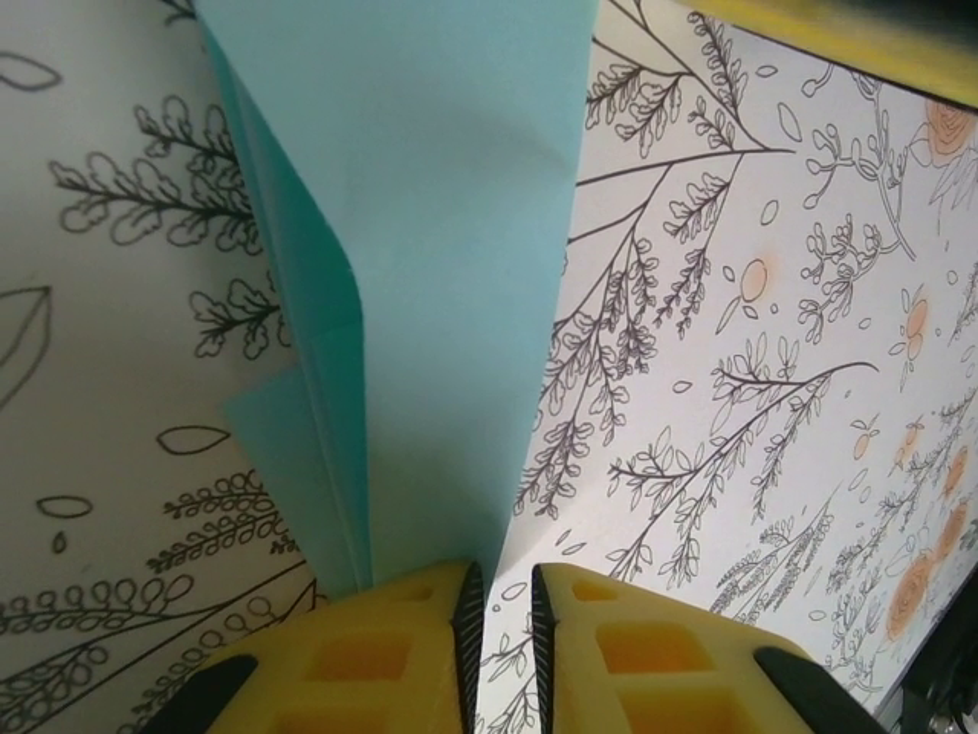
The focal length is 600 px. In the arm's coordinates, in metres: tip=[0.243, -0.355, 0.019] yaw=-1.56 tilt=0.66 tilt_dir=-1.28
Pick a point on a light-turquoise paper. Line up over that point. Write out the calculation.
Light-turquoise paper: pixel (405, 130)
Where the gripper would land: (498, 580)
Gap right in the picture ≈ -0.014 m
Gap up in the picture ≈ 0.066 m
Picture right, in the arm's axes = (cos(yaw), sin(yaw)) = (cos(-1.56), sin(-1.56)) = (0.011, -1.000)
Picture up, in the arm's axes = (-sin(yaw), cos(yaw)) = (1.000, 0.011)
Move = gap right × picture right + gap up × picture up = -0.014 × (0.011, -1.000) + 0.066 × (1.000, 0.011) = (0.066, 0.015) m
Goal = tip + move = (0.243, -0.355) + (0.066, 0.015) = (0.309, -0.340) m
Distance to move = √(0.066² + 0.015²) = 0.068 m
Lined up to begin with (within 0.02 m)? 0.068 ≥ 0.02, so no
